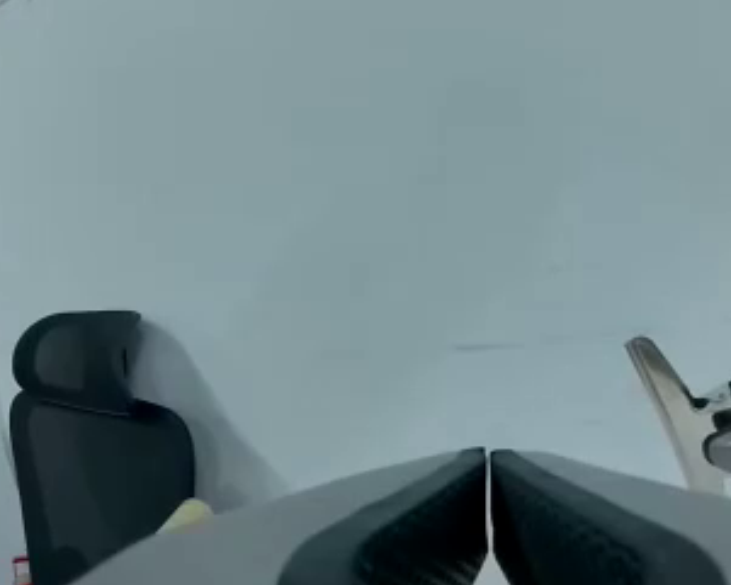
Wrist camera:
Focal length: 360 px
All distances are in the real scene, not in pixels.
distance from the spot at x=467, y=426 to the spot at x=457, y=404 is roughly 4 centimetres
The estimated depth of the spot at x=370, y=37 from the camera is 55 centimetres.
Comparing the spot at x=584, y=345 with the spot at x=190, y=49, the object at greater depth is the spot at x=190, y=49.
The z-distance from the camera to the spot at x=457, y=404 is 56 centimetres.
